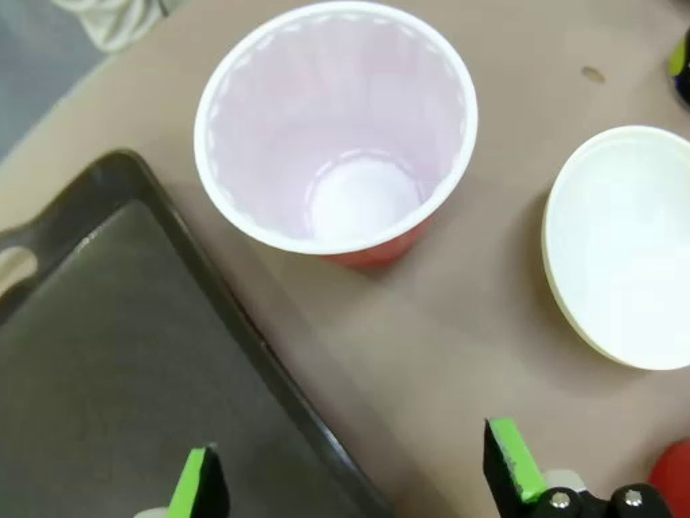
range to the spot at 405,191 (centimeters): 25
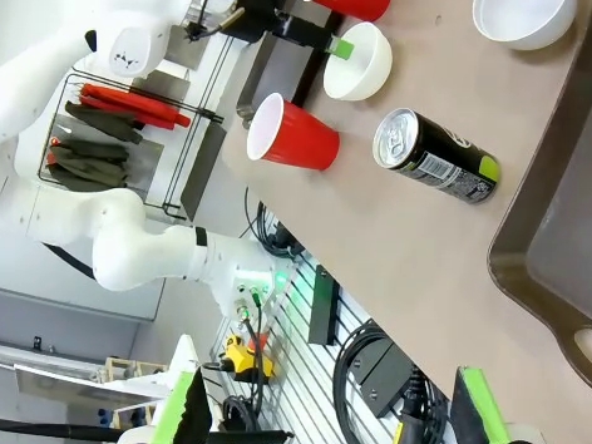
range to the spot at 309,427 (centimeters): 77
